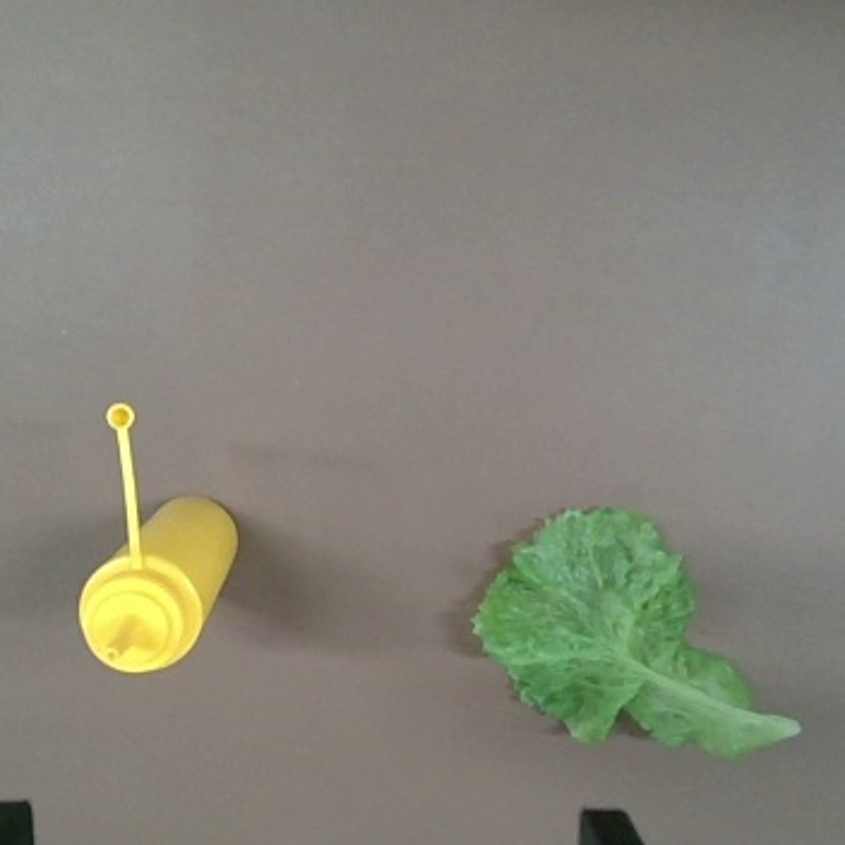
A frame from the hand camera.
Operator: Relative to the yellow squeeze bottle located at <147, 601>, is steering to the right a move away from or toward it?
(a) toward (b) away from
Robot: b
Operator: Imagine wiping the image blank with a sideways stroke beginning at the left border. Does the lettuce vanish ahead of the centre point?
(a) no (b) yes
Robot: a
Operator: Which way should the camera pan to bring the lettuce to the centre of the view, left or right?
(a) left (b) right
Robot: b
